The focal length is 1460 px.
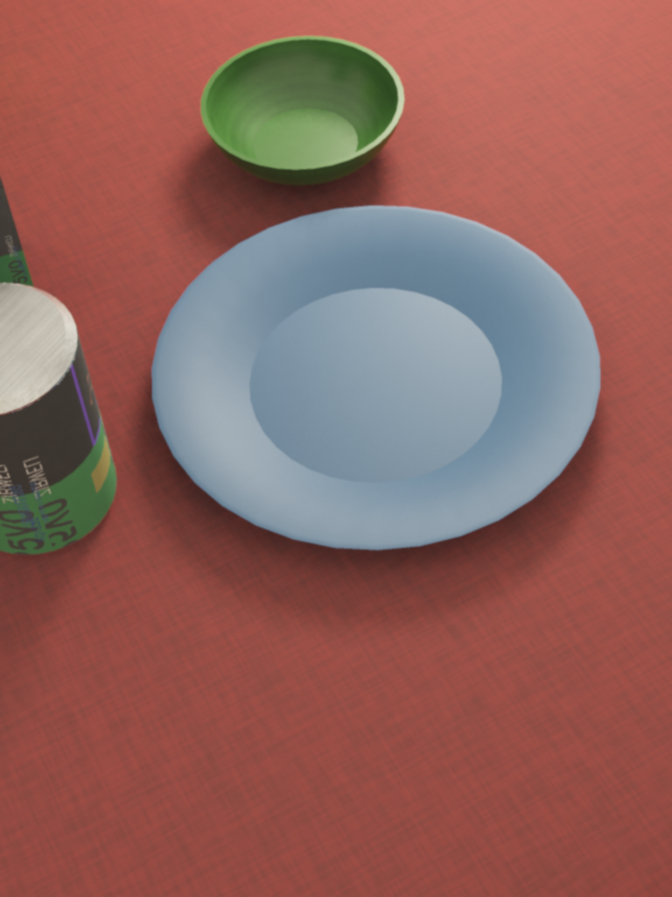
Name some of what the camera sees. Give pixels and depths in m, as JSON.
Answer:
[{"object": "bowl", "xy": [303, 109], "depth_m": 0.847}]

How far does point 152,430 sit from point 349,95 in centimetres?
25.3

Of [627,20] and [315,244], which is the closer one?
[315,244]

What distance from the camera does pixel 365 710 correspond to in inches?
24.27

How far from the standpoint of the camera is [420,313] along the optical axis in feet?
2.449

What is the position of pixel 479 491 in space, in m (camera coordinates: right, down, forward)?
(0.065, 0.020, 0.666)

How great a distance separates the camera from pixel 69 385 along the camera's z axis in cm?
60.5

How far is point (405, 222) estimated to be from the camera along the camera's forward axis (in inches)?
30.29

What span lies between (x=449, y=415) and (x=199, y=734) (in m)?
0.199

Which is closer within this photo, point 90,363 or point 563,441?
point 563,441

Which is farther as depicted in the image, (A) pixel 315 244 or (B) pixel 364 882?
(A) pixel 315 244

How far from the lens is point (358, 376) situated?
2.371 feet

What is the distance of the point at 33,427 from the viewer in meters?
0.600

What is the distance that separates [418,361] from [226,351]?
97mm

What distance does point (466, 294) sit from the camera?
2.455 feet

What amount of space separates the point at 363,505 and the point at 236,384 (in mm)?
99

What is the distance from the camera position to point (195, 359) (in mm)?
722

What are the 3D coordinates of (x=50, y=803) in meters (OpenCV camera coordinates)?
(-0.117, 0.146, 0.597)
